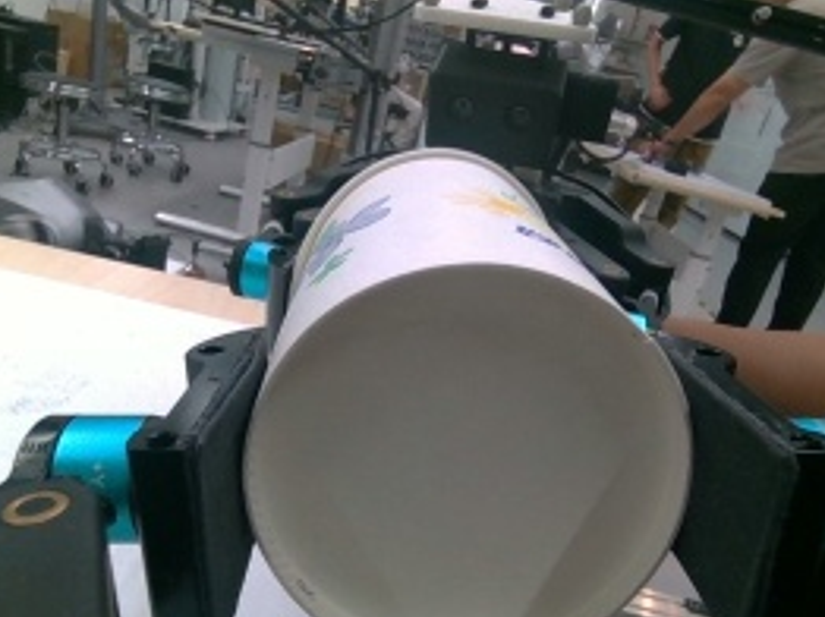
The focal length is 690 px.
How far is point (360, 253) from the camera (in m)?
0.092
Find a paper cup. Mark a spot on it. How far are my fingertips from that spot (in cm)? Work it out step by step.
Where the fingertips would meet: pixel (449, 419), depth ≈ 11.4 cm
Paper cup: pixel (470, 445), depth ≈ 8.4 cm
Forward = object depth − fingertip depth = 8.4 − 11.4 = -3.0 cm
Right of the fingertips ≈ 0.0 cm
Down from the fingertips ≈ 0.1 cm
Total distance = √(forward² + right² + down²) = √((-3.0)² + 0.0² + 0.1²) = 3.0 cm
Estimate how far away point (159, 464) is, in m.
0.074
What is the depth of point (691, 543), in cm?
8.9
